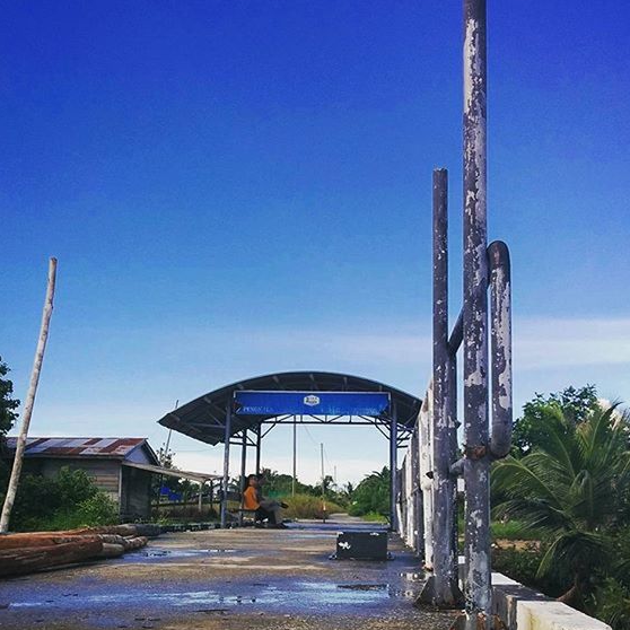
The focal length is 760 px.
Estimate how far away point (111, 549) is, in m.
8.996
